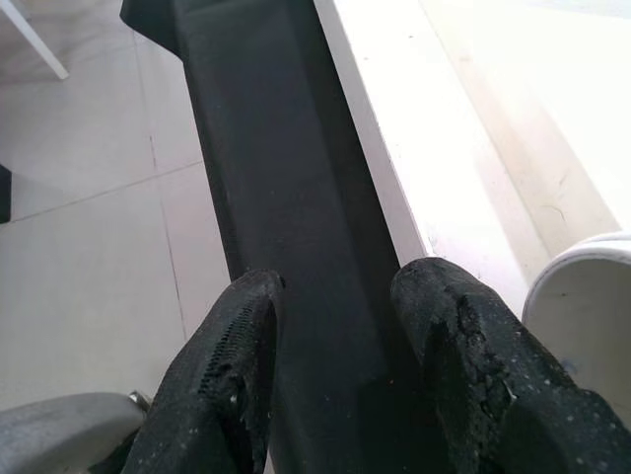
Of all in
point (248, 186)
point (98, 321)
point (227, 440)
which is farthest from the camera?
point (98, 321)

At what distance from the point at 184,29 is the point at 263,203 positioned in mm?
173

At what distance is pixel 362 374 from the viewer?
19.4 centimetres

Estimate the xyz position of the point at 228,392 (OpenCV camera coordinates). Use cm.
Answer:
(-1.4, 2.5, 6.1)

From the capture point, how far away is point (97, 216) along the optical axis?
0.922m

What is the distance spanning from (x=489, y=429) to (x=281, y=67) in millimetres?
272

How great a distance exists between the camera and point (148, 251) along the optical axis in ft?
2.885

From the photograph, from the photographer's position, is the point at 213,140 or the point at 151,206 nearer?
the point at 213,140

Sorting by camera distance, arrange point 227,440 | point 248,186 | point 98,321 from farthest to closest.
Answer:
1. point 98,321
2. point 248,186
3. point 227,440

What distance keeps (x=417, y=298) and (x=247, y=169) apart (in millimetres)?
190

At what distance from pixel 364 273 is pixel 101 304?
0.807 metres

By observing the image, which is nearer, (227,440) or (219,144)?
(227,440)

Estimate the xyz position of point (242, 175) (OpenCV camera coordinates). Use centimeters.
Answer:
(-4.7, -3.6, 25.5)

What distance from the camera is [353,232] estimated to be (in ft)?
0.758

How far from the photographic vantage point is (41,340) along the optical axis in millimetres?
838

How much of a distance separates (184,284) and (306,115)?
66.4 cm

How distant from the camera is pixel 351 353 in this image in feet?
0.657

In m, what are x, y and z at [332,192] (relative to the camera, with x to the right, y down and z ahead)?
(0.010, -0.024, 0.244)

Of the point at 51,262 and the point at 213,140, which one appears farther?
the point at 51,262

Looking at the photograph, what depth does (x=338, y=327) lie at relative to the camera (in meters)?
0.207

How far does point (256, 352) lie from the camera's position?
0.232ft

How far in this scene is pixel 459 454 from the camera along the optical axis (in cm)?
6.9
